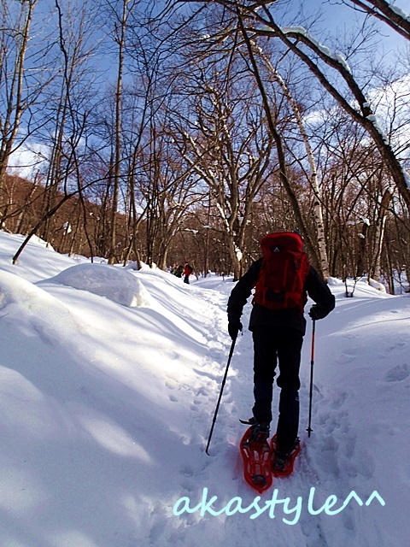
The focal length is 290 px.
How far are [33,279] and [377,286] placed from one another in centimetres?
1293

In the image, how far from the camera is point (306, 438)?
256cm

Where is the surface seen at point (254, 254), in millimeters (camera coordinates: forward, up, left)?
(38000, 2543, -6498)

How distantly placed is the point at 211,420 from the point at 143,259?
20.1 metres

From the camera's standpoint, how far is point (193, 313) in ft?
25.3

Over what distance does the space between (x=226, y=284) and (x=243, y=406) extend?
14.7m

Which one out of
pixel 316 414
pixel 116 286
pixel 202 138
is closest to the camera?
pixel 316 414

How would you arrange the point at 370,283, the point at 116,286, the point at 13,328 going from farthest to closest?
the point at 370,283, the point at 116,286, the point at 13,328

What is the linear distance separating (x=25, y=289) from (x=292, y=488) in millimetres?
2742

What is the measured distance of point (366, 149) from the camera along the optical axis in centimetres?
1157

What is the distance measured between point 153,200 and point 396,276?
55.3 m

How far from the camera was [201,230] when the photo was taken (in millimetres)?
37625

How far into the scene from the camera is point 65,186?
4.68 metres

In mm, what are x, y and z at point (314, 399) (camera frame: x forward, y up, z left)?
(3234, -1419, -1236)

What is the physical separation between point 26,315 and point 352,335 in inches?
155

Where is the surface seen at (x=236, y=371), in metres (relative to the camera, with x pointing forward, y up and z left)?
(4.22, -1.44, -0.46)

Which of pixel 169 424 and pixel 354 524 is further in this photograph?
pixel 169 424

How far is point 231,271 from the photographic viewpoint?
4953 centimetres

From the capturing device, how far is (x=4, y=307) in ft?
8.11

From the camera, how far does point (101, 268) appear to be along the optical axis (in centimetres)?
455

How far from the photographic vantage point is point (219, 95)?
685 centimetres

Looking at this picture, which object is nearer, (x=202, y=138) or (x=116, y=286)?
(x=116, y=286)

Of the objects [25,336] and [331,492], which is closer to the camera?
[331,492]
